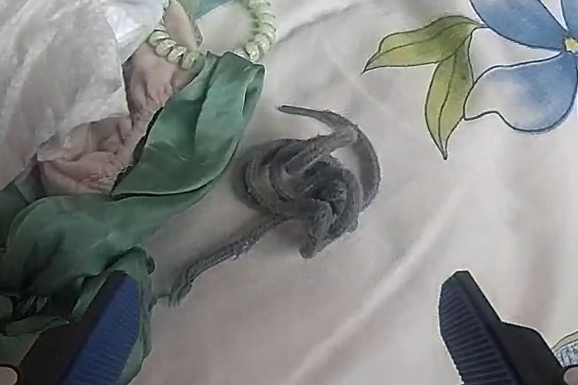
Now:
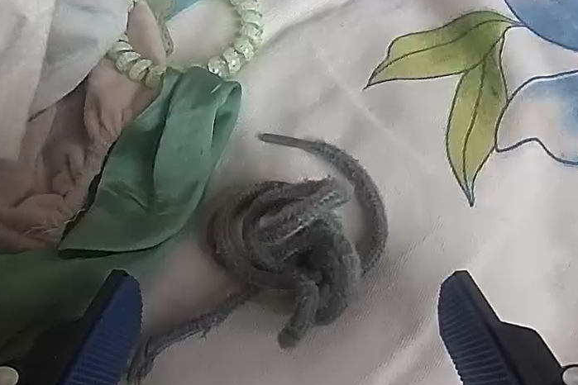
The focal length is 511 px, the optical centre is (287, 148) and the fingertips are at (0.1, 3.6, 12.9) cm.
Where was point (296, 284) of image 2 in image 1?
[314, 206]
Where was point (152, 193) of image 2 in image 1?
[193, 149]
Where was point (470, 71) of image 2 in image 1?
[444, 61]
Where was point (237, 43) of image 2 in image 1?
[256, 38]
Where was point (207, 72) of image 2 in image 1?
[237, 56]
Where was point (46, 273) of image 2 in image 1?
[100, 212]
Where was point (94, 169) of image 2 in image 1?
[141, 132]
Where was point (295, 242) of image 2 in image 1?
[312, 178]
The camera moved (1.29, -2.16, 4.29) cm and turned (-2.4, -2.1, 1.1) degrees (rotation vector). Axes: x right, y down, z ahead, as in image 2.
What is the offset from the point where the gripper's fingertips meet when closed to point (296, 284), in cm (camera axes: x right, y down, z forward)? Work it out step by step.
Match in image 1: (314, 206)
Lens distortion: small
With the camera's turn undone = (314, 206) rotated by (2.4, 2.1, -1.1) degrees = (334, 184)
Parallax in y = 184 - 284 = -100 px
Pixels from centre = 184 - 148 = 36 px
Depth = (focal length * move down - pixels from centre * move ahead) / parallax = (511 * (-2.16) - 36 * 4.29) / (-100) = (-1103.76 - 154.44) / (-100) = -1258.2 / (-100) = 12.6 cm
Right of the camera = (x - centre x) * depth / focal length = (296 - 287) * 12.6 / 511 = 0.2 cm
Down from the camera = (y - centre y) * depth / focal length = (284 - 148) * 12.6 / 511 = 3.4 cm
Offset = (right, down, depth) - fingertips = (0.2, 3.4, 12.6) - (0.1, 3.6, 12.9) = (0.1, -0.2, -0.3) cm
Between the fingers? yes
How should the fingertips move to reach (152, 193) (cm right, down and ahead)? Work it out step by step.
Match in image 1: (193, 149)
Lens distortion: small
With the camera's turn undone = (193, 149) rotated by (2.4, 2.1, -1.1) degrees = (212, 129)
Parallax in y = 129 - 193 = -64 px
Pixels from centre = 129 - 148 = -19 px
Depth = (focal length * move down - pixels from centre * move ahead) / parallax = (511 * (-2.16) - (-19) * 4.29) / (-64) = (-1103.76 - (-81.51)) / (-64) = -1022.25 / (-64) = 16.0 cm
Right of the camera = (x - centre x) * depth / focal length = (152 - 287) * 16.0 / 511 = -4.2 cm
Down from the camera = (y - centre y) * depth / focal length = (193 - 148) * 16.0 / 511 = 1.4 cm
Offset = (right, down, depth) - fingertips = (-4.2, 1.4, 16.0) - (0.1, 3.6, 12.9) = (-4.3, -2.2, 3.1) cm
Between the fingers? no
